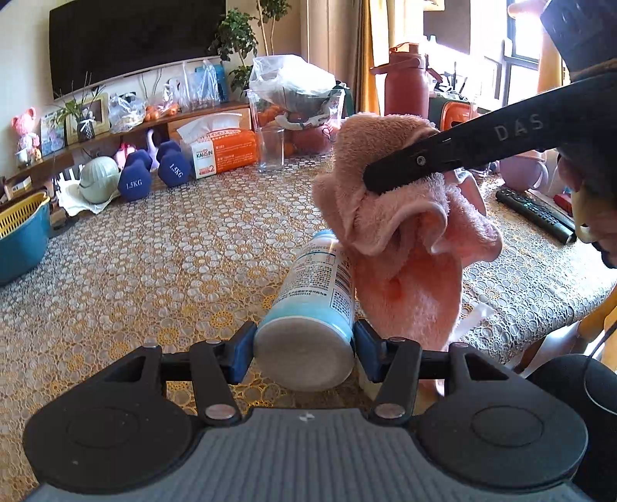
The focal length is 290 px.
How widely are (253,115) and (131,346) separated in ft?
1.73

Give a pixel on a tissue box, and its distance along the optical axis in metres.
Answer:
[224, 149], 0.491 metres

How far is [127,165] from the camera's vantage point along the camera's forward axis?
493 mm

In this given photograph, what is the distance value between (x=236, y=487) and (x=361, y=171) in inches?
6.26

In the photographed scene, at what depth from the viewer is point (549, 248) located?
0.31 m

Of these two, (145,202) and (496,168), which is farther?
(496,168)

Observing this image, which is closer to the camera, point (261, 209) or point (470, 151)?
point (470, 151)

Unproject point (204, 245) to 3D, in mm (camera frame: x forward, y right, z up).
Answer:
(321, -116, 14)

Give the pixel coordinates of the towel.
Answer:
[401, 239]

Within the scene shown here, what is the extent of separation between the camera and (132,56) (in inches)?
47.54

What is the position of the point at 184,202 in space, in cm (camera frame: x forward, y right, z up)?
(41.7, -18.8, 8.5)

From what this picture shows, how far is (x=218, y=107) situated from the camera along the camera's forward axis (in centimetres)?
150.6

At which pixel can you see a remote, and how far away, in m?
(536, 214), 0.356 m

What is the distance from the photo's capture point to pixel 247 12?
129.2 cm

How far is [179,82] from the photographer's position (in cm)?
145.5

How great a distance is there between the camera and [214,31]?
1.32 meters

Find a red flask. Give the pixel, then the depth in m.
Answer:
(407, 83), 0.486 m

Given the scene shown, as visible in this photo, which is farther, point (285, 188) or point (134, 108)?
point (134, 108)

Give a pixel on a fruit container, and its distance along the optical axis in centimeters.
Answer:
[297, 100], 50.6 centimeters

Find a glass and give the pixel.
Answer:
(271, 149)

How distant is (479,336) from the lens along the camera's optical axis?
0.676ft

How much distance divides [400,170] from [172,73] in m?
1.95

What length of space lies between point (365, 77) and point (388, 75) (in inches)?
43.98
